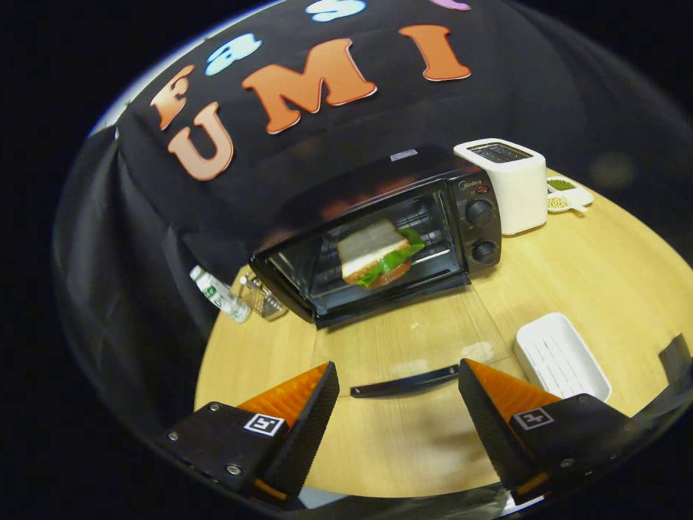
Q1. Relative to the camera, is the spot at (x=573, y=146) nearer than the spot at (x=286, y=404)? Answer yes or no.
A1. no

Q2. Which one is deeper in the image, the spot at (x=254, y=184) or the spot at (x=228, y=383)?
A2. spot at (x=254, y=184)

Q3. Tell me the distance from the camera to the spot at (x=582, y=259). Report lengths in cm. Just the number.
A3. 24.7

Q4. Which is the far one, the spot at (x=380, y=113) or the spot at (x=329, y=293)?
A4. spot at (x=380, y=113)

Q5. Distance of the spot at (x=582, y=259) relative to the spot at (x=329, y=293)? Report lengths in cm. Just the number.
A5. 44.4

